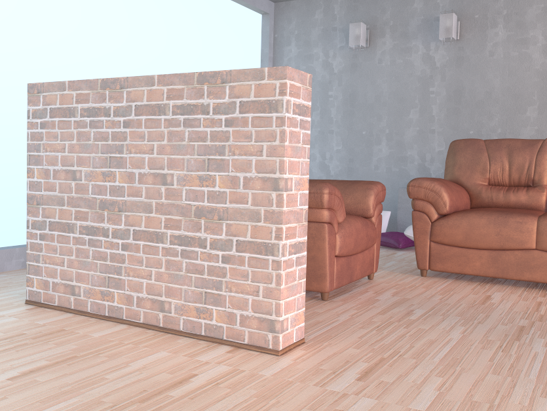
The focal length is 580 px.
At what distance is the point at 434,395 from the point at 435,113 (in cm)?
405

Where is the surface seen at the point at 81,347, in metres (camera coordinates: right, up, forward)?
(-0.72, -0.53, 2.20)

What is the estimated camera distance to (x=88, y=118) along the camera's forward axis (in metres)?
2.59

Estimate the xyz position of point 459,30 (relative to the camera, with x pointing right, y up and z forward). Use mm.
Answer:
(1709, 1607, 5272)

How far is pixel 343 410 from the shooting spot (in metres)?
1.68

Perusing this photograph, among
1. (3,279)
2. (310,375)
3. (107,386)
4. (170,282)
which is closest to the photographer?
(107,386)

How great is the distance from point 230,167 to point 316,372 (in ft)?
2.67

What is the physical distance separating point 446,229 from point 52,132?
239cm

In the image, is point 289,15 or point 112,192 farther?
point 289,15

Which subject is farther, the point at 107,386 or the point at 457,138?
the point at 457,138

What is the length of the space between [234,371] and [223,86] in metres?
1.05

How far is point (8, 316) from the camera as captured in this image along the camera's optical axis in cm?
262

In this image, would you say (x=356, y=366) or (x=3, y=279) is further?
(x=3, y=279)

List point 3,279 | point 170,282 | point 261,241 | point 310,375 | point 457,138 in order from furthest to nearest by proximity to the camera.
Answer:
point 457,138, point 3,279, point 170,282, point 261,241, point 310,375

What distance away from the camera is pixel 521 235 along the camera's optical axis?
3465mm

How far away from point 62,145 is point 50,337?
2.89 ft

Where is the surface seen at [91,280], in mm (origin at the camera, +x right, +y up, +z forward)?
(-813, -336, 2624)

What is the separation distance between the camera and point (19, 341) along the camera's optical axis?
225 cm

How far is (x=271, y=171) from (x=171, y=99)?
55 cm

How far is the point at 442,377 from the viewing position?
1956mm

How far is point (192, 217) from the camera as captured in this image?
2.32 m

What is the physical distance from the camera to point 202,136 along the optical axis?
7.48 feet

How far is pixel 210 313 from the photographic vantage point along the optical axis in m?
2.30
